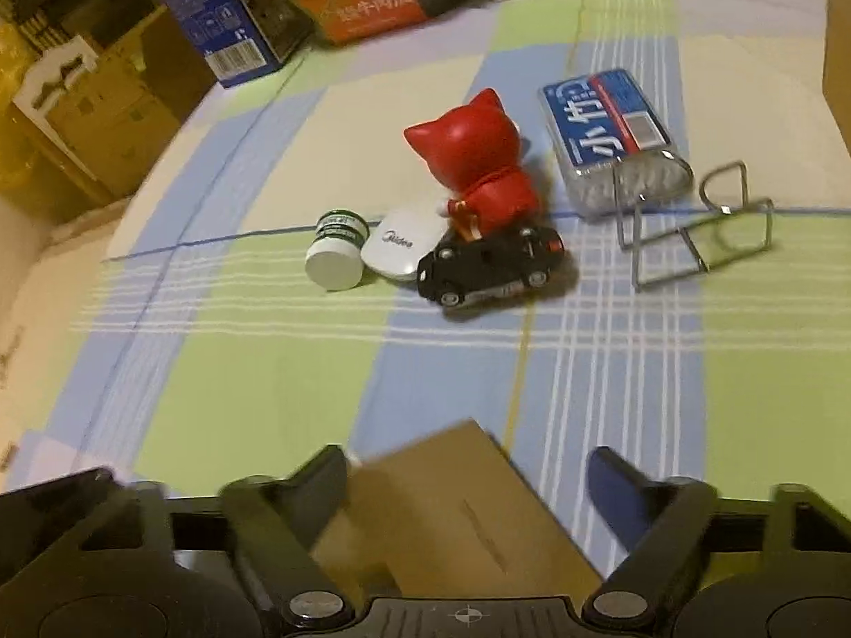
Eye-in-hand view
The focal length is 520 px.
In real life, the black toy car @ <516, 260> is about 2.5in long.
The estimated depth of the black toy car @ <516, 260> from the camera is 8.6in.
